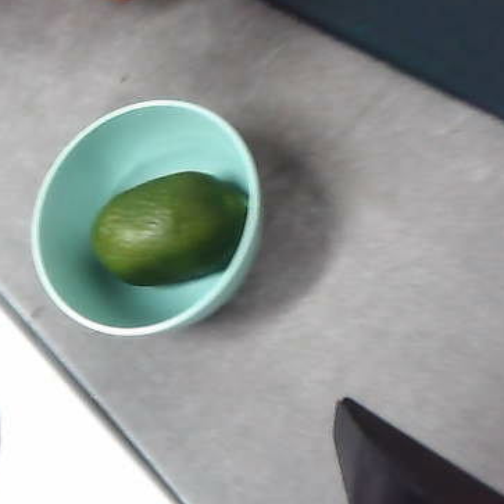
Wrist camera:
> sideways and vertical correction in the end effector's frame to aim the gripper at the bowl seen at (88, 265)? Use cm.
4cm left, 5cm down
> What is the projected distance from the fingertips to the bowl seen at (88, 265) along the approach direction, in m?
0.22m
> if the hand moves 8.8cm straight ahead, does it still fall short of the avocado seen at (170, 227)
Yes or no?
Yes
